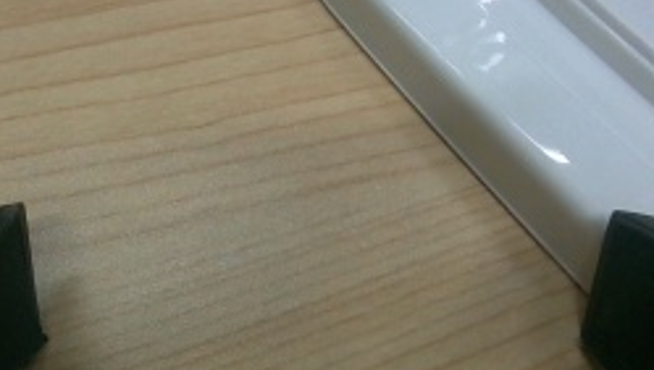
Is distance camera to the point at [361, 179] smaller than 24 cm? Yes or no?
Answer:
yes
